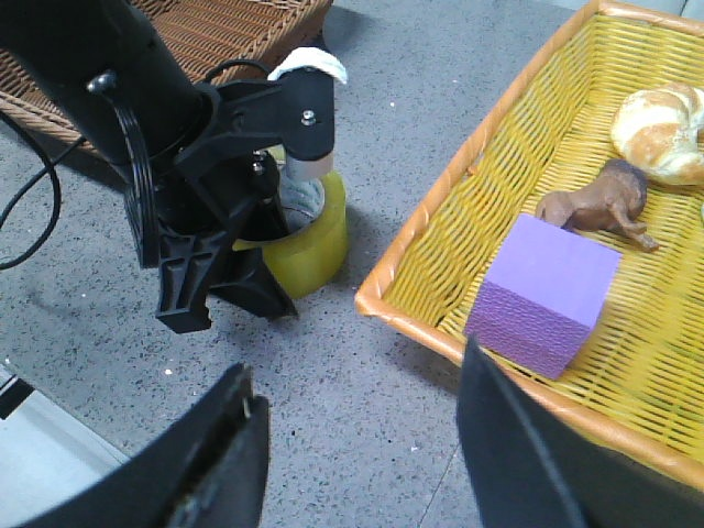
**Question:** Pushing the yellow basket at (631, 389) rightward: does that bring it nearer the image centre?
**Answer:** No.

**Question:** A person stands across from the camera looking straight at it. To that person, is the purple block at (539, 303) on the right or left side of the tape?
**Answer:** Left.

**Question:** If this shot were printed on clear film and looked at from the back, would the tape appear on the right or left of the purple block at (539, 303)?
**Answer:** Right.

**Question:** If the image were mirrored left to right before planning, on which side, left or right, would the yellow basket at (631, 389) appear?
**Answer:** Left.

